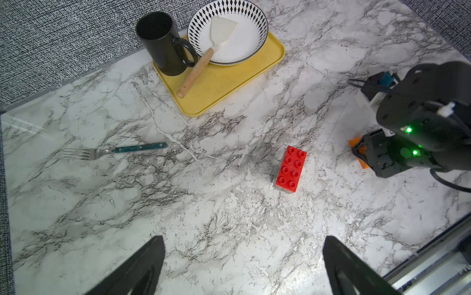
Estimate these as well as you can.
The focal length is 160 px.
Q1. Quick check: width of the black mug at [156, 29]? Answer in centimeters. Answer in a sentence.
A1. The estimated width of the black mug at [156, 29] is 7.4 centimeters.

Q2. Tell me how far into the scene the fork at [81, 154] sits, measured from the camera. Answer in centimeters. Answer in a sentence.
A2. The fork at [81, 154] is at a depth of 36.9 centimeters.

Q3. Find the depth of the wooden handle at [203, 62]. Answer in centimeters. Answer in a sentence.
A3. The depth of the wooden handle at [203, 62] is 34.3 centimeters.

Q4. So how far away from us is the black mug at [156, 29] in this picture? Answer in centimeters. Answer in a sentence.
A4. The black mug at [156, 29] is at a depth of 37.1 centimeters.

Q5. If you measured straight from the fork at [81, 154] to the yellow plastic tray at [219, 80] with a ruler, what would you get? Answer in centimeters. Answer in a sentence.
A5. The actual distance between the fork at [81, 154] and the yellow plastic tray at [219, 80] is close to 35.3 centimeters.

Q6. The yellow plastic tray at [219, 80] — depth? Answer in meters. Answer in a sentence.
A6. The camera is separated from the yellow plastic tray at [219, 80] by 0.408 meters.

